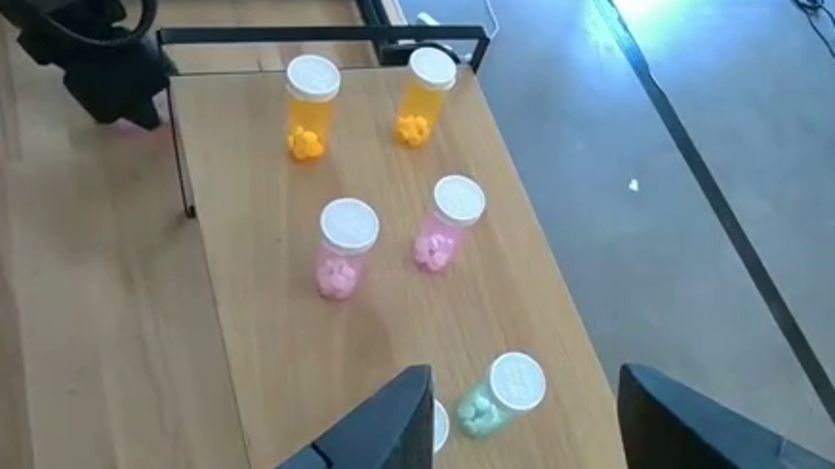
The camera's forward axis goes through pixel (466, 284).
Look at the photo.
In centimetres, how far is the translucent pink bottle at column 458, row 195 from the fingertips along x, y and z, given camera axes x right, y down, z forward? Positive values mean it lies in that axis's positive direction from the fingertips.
(-2.0, -6.2, 19.9)
